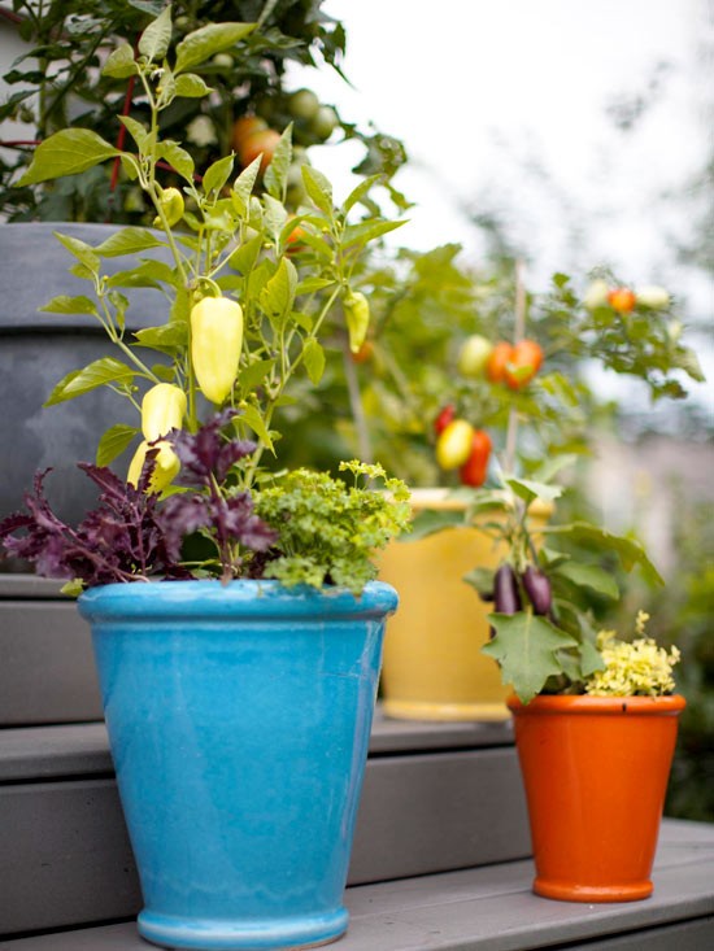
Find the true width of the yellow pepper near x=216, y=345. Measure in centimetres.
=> ~4.3 cm
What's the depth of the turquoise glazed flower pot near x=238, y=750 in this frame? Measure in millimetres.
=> ~1323 mm
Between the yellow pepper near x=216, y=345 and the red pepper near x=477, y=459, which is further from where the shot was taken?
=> the red pepper
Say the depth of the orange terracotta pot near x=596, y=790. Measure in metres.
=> ~1.558 m
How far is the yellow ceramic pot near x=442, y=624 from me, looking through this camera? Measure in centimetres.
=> ~189.6 cm
